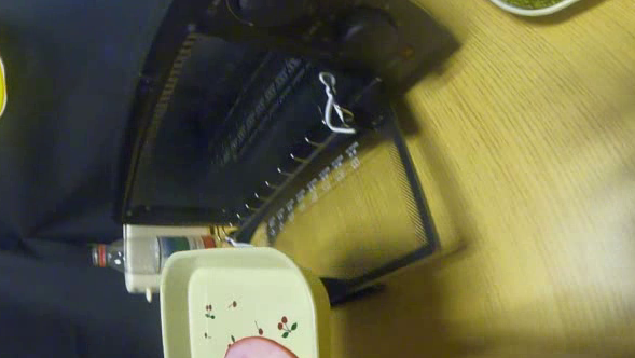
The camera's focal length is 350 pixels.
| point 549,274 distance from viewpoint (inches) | 6.0 |
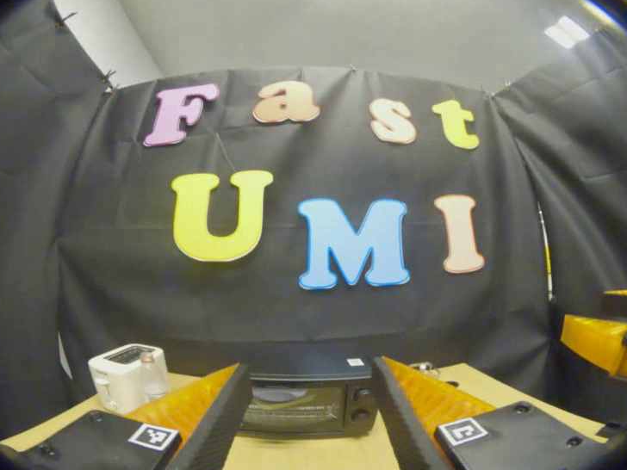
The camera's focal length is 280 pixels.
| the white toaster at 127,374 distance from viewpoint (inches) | 18.0 |
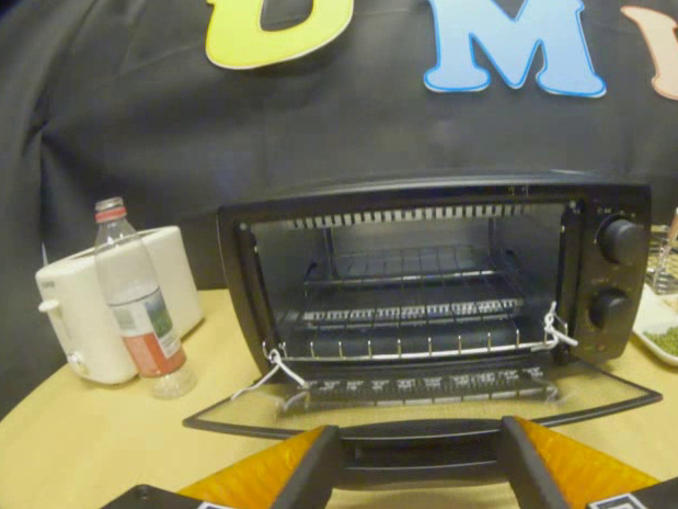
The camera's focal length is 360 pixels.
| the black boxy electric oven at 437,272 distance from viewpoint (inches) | 18.1 |
